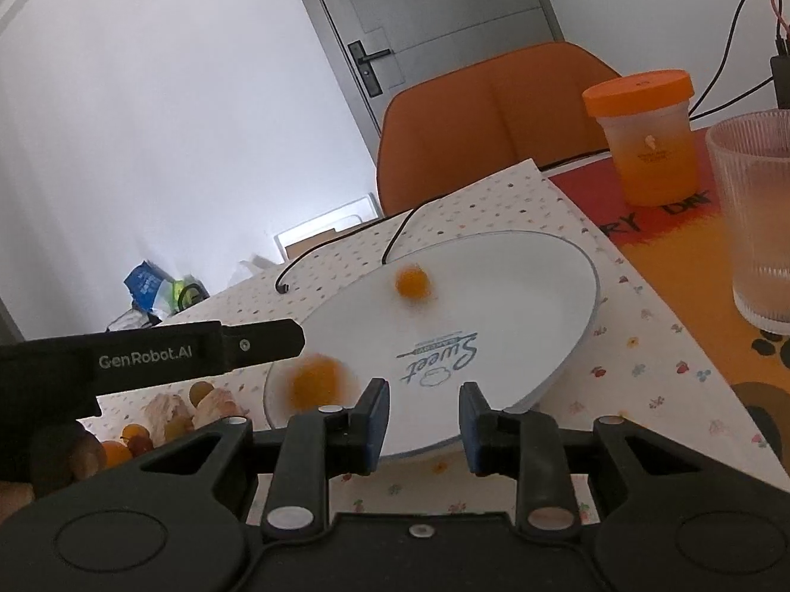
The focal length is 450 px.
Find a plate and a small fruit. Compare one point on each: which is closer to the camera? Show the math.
Plate: pixel (546, 284), depth ≈ 26.4 cm
Small fruit: pixel (412, 281), depth ≈ 32.6 cm
Comparison: 26.4 < 32.6
Closer to the camera: plate
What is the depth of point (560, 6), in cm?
135.6
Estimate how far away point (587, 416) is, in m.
0.19
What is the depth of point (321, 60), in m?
1.54
